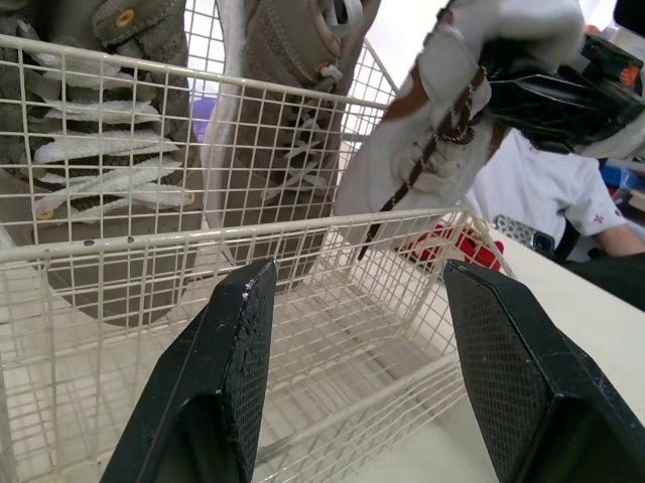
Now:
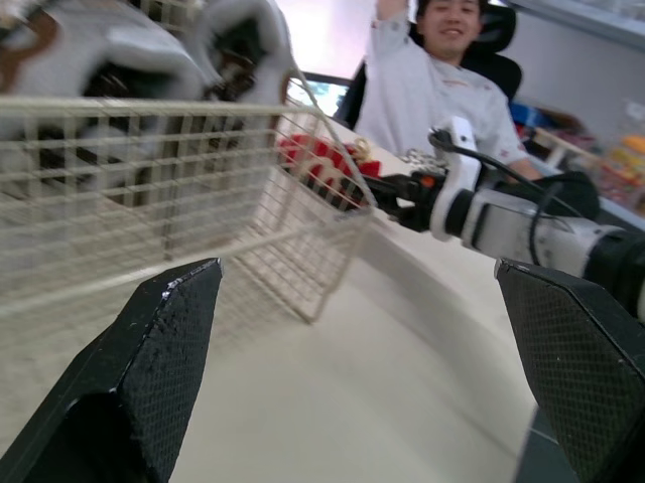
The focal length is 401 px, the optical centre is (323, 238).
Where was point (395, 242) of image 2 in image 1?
hidden
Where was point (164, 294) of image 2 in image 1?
on the gripper
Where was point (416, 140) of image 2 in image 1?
[504, 207]
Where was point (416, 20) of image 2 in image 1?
hidden
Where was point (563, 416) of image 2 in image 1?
on the gripper
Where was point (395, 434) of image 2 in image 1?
out of view
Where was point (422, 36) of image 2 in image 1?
hidden
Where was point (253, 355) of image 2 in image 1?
[393, 460]
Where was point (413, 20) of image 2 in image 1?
hidden
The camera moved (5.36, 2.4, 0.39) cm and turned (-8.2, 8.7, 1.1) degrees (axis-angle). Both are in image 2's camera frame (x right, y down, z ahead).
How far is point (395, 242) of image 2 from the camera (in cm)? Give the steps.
Match in image 1: hidden, so can't triangulate
Depth by eye ≈ 46.2 cm
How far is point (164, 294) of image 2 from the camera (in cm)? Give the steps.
Match in image 1: it moves with the camera, so can't triangulate
Depth by eye ≈ 7.2 cm
